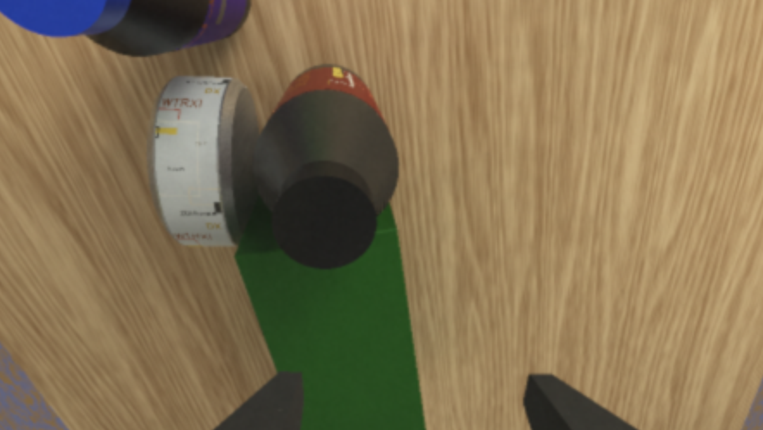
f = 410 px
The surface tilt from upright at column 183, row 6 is 20 degrees.
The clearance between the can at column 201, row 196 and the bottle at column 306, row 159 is 1.3 centimetres.
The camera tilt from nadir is 26 degrees.
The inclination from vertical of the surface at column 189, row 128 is 51 degrees.
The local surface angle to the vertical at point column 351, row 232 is 90 degrees.
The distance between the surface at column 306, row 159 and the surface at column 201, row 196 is 7.2 centimetres.
